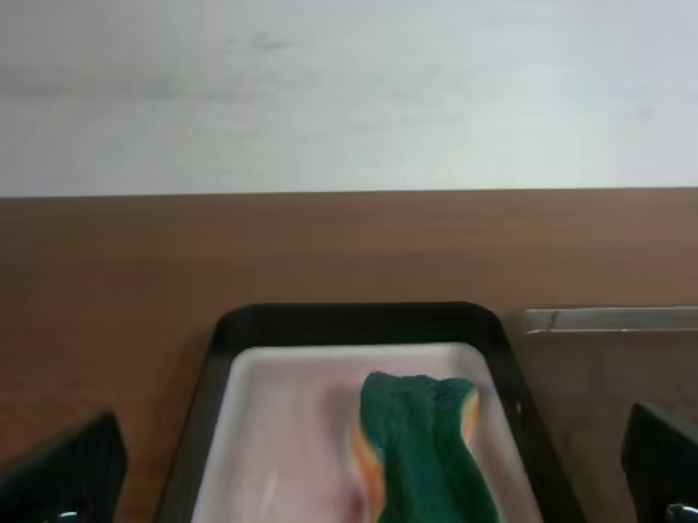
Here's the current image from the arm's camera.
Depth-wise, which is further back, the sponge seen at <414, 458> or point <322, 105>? point <322, 105>
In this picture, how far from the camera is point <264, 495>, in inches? 10.4 inches
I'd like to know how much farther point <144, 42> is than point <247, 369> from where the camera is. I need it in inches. 7.3 inches
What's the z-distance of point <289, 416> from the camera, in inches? 12.3 inches
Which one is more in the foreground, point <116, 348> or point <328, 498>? point <328, 498>
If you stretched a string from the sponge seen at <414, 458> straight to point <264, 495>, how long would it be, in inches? 3.2 inches
